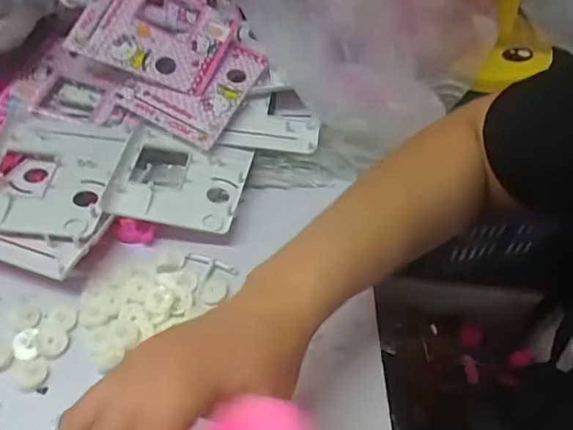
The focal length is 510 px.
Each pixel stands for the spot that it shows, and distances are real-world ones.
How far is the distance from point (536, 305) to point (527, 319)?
0.129 ft

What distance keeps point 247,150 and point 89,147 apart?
0.152m

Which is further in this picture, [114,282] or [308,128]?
[308,128]

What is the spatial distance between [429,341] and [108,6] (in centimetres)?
83.7

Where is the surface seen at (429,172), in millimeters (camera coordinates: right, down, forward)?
(96, -29, 345)

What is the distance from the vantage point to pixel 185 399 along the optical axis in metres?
0.217

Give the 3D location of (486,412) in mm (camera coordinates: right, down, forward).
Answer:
(346, 339, 886)

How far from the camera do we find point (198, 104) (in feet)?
1.704

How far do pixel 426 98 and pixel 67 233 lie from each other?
1.188 feet

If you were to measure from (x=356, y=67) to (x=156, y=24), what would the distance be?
0.228m

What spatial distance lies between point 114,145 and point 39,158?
0.071m

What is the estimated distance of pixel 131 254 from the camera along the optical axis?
1.458ft

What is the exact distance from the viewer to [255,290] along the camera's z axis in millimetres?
271

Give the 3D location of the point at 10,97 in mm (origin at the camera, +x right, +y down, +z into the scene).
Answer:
(-284, -121, 530)

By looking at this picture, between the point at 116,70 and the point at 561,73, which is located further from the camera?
the point at 116,70

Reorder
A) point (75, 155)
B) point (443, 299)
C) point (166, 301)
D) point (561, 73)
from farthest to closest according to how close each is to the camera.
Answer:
point (443, 299)
point (75, 155)
point (166, 301)
point (561, 73)

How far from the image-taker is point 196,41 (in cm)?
54.1

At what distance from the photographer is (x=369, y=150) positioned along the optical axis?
19.99 inches

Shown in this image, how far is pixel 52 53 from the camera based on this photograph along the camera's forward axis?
55.4 centimetres

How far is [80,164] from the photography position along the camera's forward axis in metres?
0.474

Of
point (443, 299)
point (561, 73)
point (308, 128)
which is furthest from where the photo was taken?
point (443, 299)

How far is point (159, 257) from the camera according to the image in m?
0.443

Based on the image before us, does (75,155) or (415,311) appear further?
(415,311)
